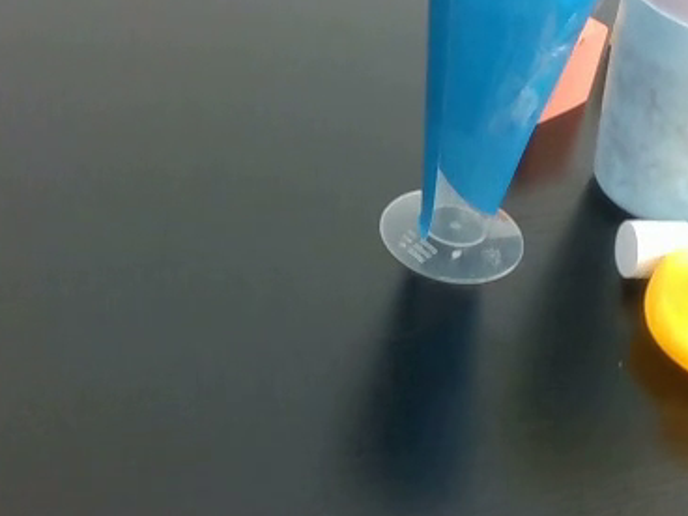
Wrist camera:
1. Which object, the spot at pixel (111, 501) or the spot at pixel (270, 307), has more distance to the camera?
The spot at pixel (270, 307).
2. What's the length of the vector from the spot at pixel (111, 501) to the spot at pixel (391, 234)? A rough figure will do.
16 cm.
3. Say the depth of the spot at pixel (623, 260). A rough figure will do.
42 cm.
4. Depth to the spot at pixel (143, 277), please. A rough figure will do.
39 cm.
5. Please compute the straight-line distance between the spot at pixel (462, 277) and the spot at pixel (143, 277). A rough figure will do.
11 cm.
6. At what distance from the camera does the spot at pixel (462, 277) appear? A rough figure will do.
41 cm.
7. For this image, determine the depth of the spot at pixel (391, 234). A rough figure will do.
42 cm.
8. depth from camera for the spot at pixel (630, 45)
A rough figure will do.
41 cm.
